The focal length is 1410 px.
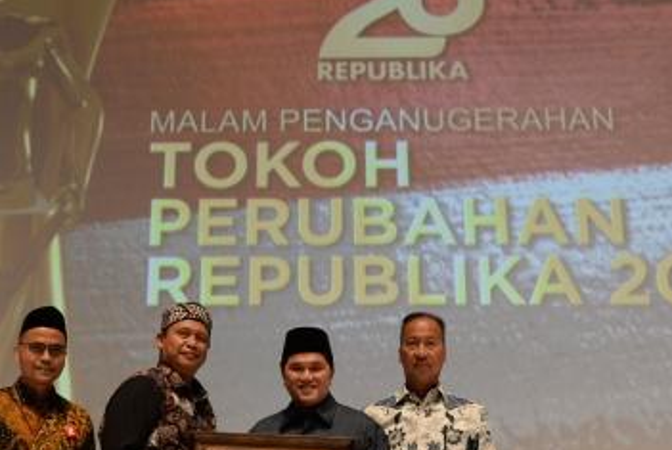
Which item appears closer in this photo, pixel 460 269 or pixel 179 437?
pixel 179 437

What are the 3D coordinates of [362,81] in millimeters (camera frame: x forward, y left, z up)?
(4577, -84, 459)

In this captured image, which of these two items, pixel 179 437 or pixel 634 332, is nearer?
pixel 179 437

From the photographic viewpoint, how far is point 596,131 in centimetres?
458

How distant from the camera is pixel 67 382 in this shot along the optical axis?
14.2ft

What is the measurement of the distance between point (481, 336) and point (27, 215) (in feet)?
4.89

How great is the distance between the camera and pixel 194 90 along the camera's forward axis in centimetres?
459

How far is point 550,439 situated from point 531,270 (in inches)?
20.8

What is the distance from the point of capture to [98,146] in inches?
179

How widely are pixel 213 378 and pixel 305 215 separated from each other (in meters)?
0.59

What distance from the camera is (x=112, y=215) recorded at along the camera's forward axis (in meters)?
4.47

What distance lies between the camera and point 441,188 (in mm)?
4487

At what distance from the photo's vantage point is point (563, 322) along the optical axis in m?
4.40

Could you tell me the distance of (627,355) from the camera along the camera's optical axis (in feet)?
14.4

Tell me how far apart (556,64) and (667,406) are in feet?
3.80

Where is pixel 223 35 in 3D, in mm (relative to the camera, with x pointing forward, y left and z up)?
(4651, 371, 618)

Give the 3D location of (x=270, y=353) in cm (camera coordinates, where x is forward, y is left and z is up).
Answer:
(435, 20, -40)

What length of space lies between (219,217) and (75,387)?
2.30 feet

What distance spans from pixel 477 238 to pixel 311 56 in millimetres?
800

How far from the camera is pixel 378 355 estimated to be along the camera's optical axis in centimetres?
436
